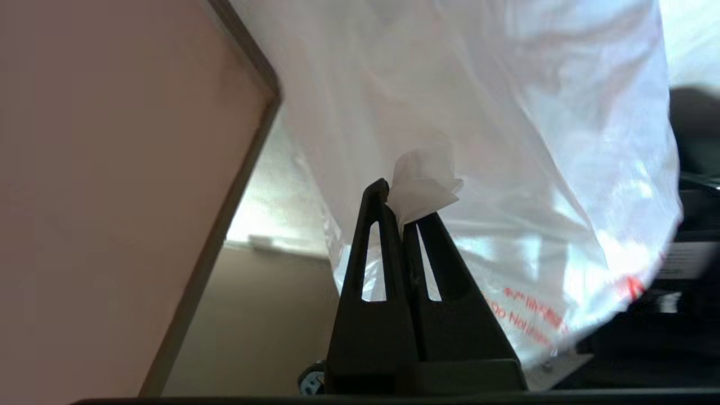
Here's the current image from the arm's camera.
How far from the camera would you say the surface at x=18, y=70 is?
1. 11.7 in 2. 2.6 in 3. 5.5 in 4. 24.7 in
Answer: 1.
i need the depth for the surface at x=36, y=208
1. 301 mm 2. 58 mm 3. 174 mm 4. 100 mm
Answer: 1.
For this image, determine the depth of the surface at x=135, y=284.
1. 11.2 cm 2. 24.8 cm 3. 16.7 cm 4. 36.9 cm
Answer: 4.
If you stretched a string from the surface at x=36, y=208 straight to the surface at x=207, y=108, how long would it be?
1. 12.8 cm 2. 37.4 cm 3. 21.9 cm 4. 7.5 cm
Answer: 3.
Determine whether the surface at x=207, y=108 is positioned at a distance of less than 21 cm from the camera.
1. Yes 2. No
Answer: 2.
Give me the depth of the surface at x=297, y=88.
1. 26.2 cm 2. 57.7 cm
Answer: 2.
